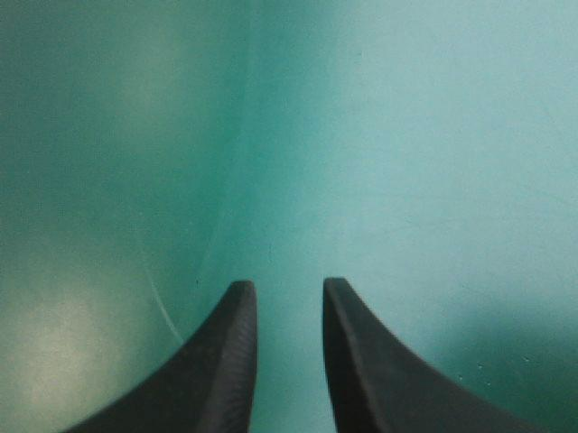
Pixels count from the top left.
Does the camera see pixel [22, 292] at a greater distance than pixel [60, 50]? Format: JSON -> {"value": false}
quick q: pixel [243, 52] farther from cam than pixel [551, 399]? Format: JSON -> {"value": true}
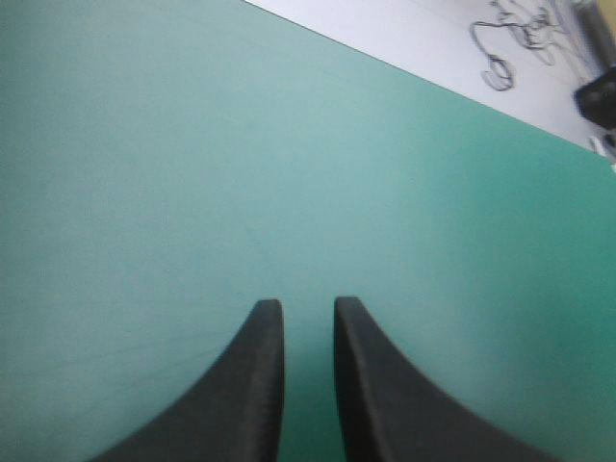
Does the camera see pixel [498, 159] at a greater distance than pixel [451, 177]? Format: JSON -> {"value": true}
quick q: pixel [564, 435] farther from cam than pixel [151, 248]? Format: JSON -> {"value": true}
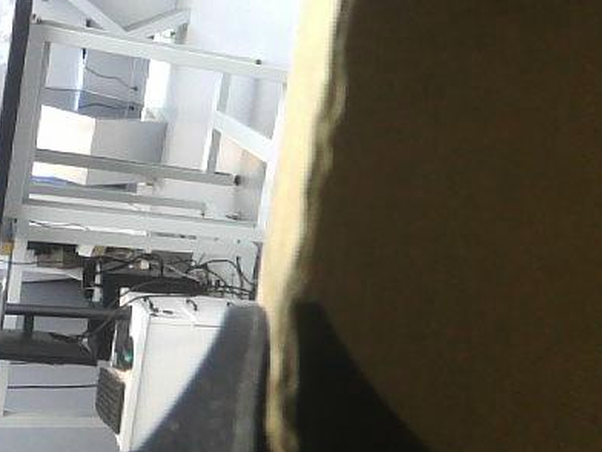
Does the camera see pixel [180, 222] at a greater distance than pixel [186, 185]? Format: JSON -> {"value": false}
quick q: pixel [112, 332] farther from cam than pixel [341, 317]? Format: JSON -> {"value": true}
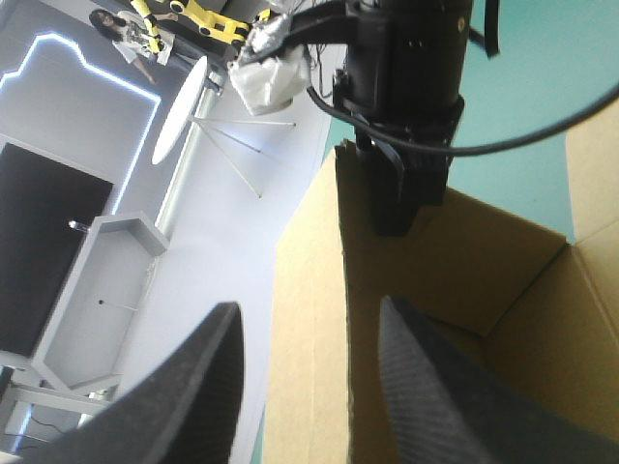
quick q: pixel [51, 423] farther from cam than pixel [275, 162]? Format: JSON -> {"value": true}
